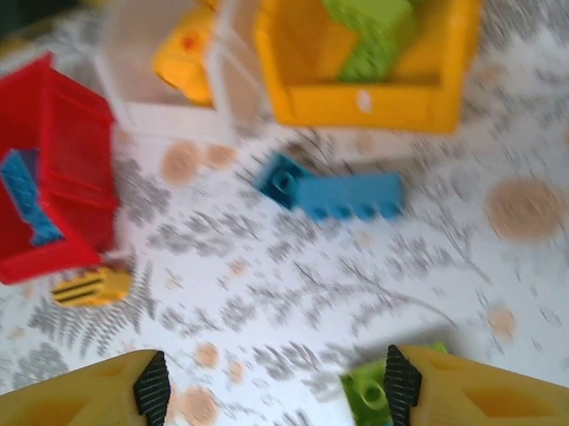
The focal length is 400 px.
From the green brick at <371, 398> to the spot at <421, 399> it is 17 cm.
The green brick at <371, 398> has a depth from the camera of 23 cm.
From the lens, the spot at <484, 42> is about 27 cm away.
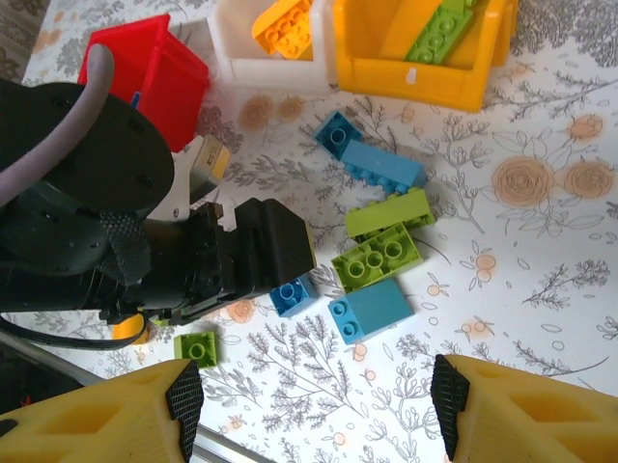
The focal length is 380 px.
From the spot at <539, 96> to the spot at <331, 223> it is 19 cm.
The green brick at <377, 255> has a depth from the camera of 29 cm.
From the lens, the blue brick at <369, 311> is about 27 cm away.
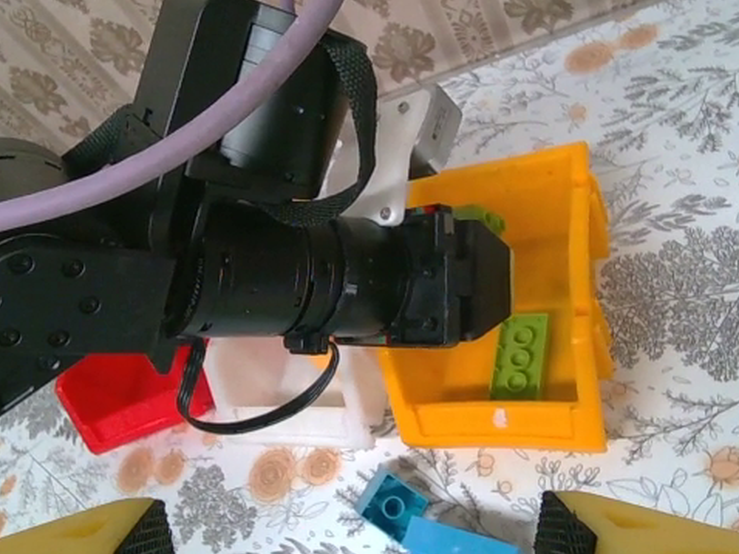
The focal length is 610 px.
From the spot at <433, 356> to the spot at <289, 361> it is 13 cm.
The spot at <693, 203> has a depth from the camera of 41 cm.
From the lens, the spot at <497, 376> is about 39 cm away.
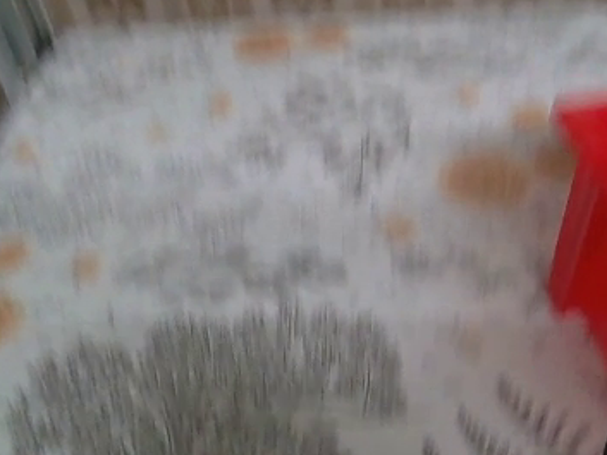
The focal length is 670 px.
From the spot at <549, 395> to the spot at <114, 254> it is 20 cm.
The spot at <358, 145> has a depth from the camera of 35 cm.
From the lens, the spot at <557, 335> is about 26 cm away.
